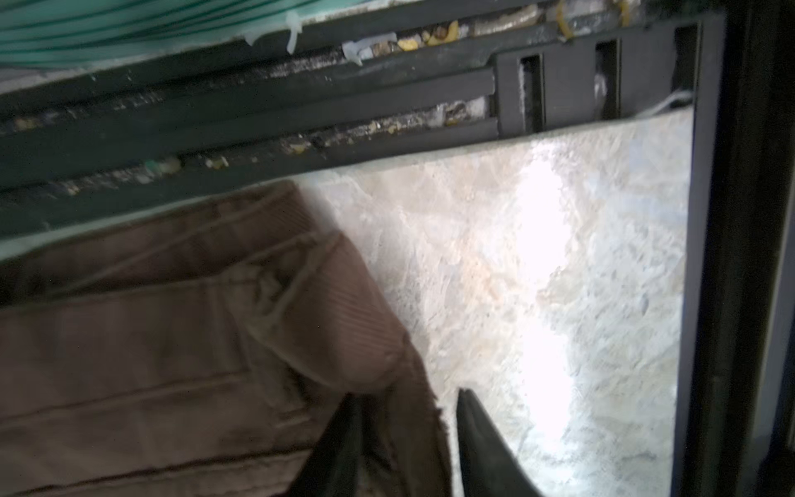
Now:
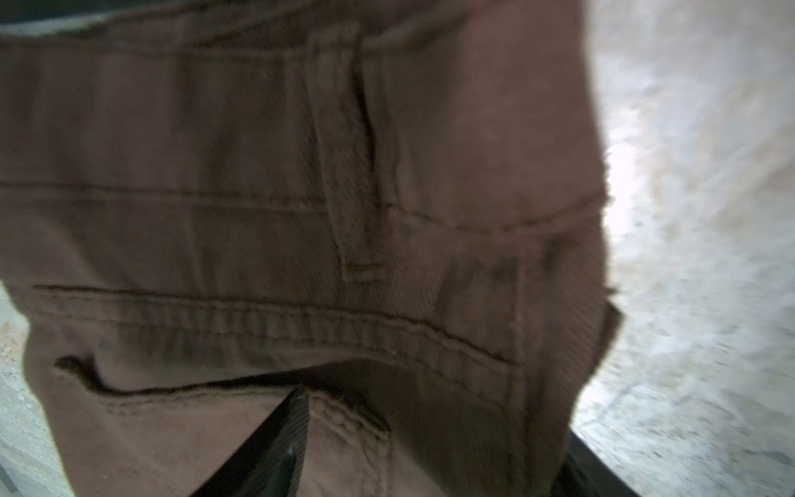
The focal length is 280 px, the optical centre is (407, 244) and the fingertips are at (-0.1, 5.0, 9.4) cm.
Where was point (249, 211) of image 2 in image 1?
[192, 391]
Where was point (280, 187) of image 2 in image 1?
[216, 369]
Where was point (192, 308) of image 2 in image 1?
[147, 484]
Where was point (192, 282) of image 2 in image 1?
[145, 461]
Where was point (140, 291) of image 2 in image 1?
[98, 479]
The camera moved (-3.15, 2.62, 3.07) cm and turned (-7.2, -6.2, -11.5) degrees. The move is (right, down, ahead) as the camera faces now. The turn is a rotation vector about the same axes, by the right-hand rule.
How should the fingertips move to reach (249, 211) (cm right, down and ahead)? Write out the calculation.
Same point in image 1: (192, 391)
Lens distortion: small, but non-square pixels can throw off triangulation
Estimated depth ≈ 8.0 cm
Right of the camera = (x − centre x) × depth / focal length = (249 − 407) × 8.0 / 280 = -4.5 cm
Down from the camera = (y − centre y) × depth / focal length = (211 − 244) × 8.0 / 280 = -0.9 cm
From the fingertips = (right, down, depth) − fingertips = (-4.5, -0.9, 8.0) − (-0.1, 5.0, 9.4) = (-4.4, -5.9, -1.4) cm
Between the fingers? no
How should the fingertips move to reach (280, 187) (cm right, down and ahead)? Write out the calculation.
Same point in image 1: (216, 369)
Lens distortion: small, but non-square pixels can throw off triangulation
Estimated depth ≈ 7.7 cm
Right of the camera = (x − centre x) × depth / focal length = (280 − 407) × 7.7 / 280 = -3.5 cm
Down from the camera = (y − centre y) × depth / focal length = (187 − 244) × 7.7 / 280 = -1.6 cm
From the fingertips = (right, down, depth) − fingertips = (-3.5, -1.6, 7.7) − (-0.1, 5.0, 9.4) = (-3.4, -6.6, -1.7) cm
Between the fingers? no
